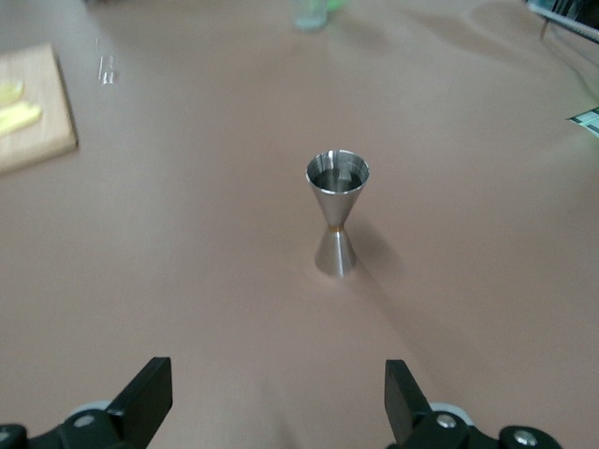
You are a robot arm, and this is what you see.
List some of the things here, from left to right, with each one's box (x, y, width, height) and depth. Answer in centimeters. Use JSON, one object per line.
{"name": "wooden cutting board", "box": [0, 44, 77, 129], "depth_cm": 49.4}
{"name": "yellow fruit slice", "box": [0, 101, 42, 36], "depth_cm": 52.1}
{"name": "silver metal jigger", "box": [306, 150, 64, 127], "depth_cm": 30.0}

